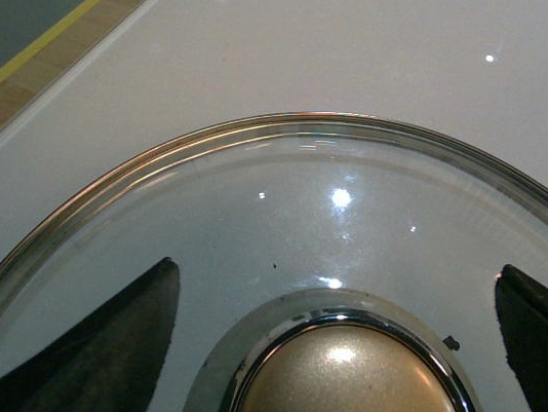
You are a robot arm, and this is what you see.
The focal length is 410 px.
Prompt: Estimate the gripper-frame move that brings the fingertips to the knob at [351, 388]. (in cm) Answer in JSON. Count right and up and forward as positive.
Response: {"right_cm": 0.2, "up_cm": -0.6, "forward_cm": -2.7}

